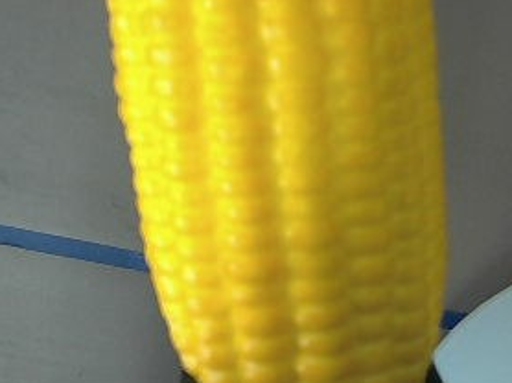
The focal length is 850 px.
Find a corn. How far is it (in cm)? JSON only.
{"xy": [271, 2], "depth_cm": 11.4}
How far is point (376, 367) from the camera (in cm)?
12.5
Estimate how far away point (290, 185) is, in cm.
11.8
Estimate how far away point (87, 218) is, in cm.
44.0
